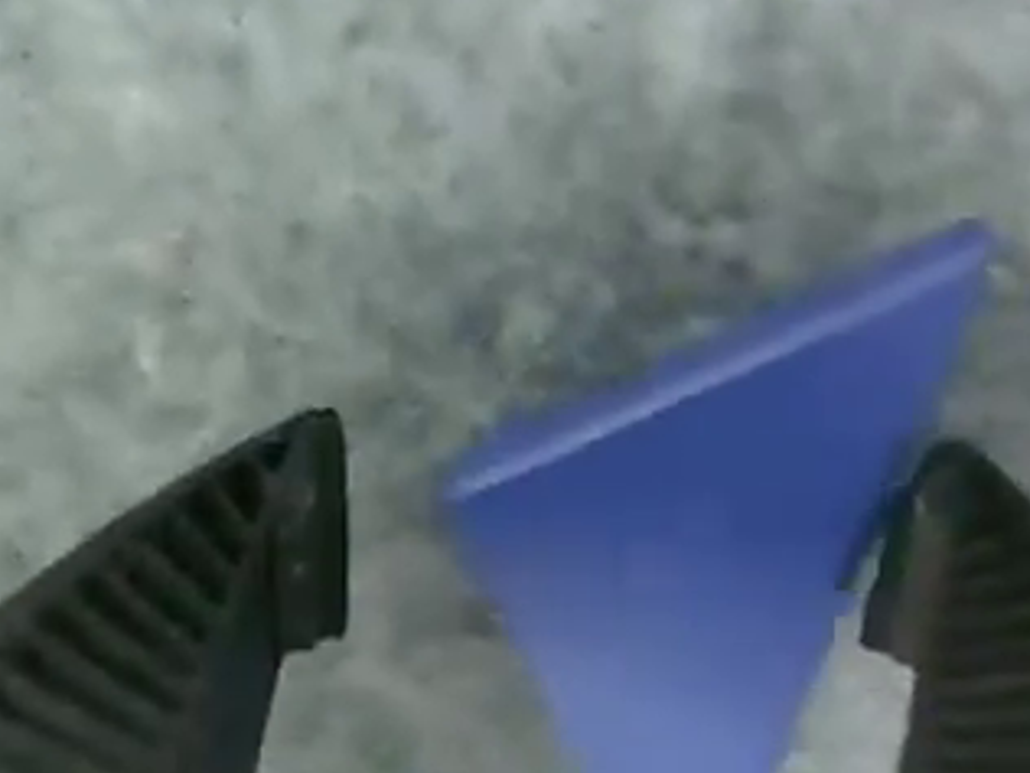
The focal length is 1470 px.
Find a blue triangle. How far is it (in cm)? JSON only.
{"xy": [666, 533], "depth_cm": 12.5}
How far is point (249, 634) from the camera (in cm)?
10.9
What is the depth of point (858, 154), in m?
0.117
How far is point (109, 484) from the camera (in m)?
0.136
